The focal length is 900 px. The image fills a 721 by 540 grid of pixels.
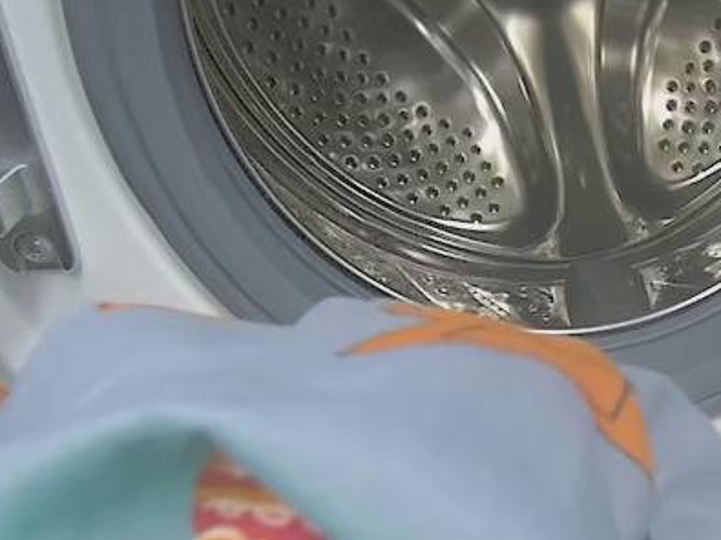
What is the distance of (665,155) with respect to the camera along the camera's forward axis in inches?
27.37

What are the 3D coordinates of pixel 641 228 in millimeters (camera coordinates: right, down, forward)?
(228, -35, 717)

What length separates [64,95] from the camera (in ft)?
1.129

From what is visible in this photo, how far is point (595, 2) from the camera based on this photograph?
2.121 feet

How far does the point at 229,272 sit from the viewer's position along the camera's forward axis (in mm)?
372

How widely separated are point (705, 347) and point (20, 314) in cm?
27.6

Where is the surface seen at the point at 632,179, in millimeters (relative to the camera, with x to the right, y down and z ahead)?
(216, -74, 706)

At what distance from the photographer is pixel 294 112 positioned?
2.405 feet

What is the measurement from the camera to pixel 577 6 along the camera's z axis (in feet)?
2.126

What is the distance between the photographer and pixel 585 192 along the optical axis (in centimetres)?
71.7

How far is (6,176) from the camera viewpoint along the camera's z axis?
0.343 meters

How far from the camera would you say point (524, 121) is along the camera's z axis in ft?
2.306

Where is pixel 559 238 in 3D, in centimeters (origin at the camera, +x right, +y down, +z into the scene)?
(16.2, -2.7, 73.2)
